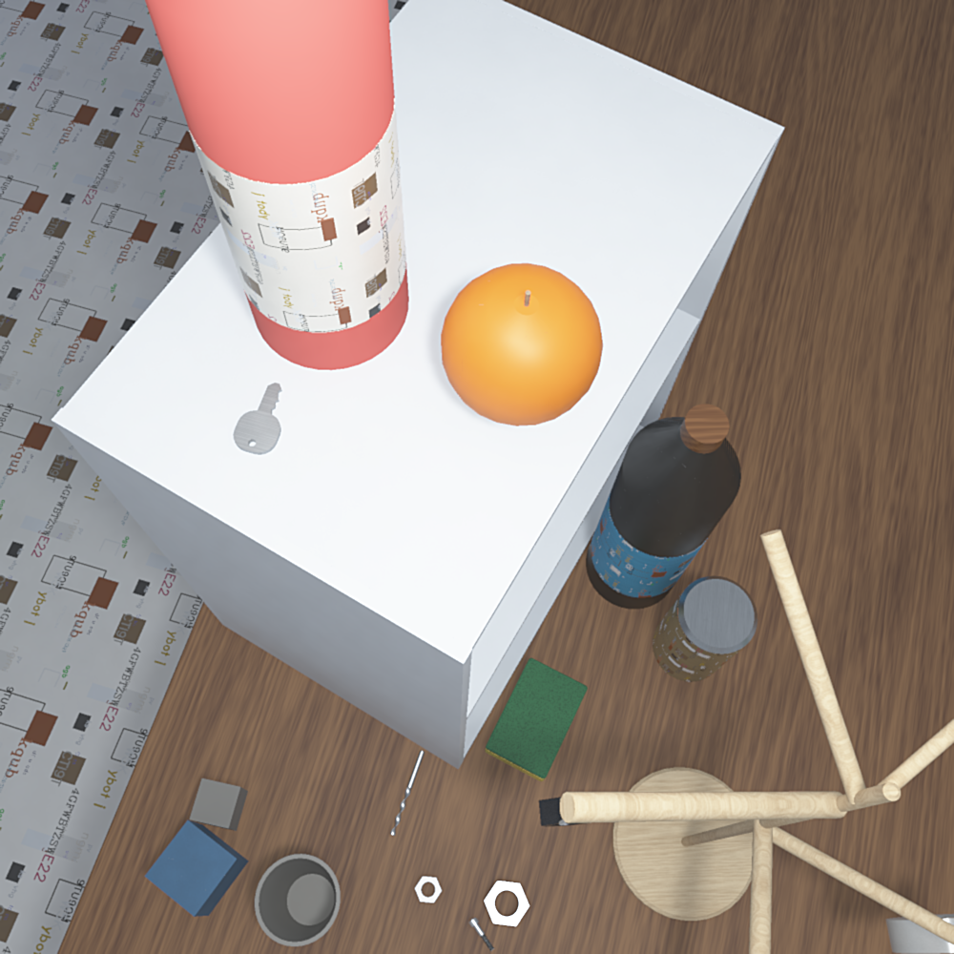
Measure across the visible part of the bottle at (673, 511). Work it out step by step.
True size ≈ 8.6 cm
Opposite edges: (618, 473), (708, 536)
Size in pixels = √((708 − 618)² + (536 − 473)²) = 110 px
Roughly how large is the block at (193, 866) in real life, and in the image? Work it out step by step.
True size ≈ 6.0 cm
Opposite edges: (167, 846), (225, 891)
Size in pixels = √((225 − 167)² + (891 − 846)²) = 73 px
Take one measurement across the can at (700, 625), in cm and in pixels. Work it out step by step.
True size ≈ 6.2 cm
Opposite edges: (675, 601), (731, 656)
Size in pixels = √((731 − 675)² + (656 − 601)²) = 78 px
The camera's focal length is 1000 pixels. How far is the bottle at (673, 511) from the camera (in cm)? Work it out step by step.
Depth = focal length × true size ÷ size in pixels = 1000 × 8.6 ÷ 110 = 78.2 cm
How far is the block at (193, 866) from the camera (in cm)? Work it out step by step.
Depth = focal length × true size ÷ size in pixels = 1000 × 6.0 ÷ 73 = 82.2 cm
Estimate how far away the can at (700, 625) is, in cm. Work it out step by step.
Depth = focal length × true size ÷ size in pixels = 1000 × 6.2 ÷ 78 = 79.5 cm
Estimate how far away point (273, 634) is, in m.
0.792
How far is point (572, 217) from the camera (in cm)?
59.3
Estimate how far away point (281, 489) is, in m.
0.521
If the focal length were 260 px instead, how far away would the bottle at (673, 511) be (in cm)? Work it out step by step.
Depth = focal length × true size ÷ size in pixels = 260 × 8.6 ÷ 110 = 20.3 cm
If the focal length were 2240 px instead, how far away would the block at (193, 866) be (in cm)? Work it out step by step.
Depth = focal length × true size ÷ size in pixels = 2240 × 6.0 ÷ 73 = 184.1 cm
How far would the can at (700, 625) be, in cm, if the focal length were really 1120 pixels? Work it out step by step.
Depth = focal length × true size ÷ size in pixels = 1120 × 6.2 ÷ 78 = 89.0 cm
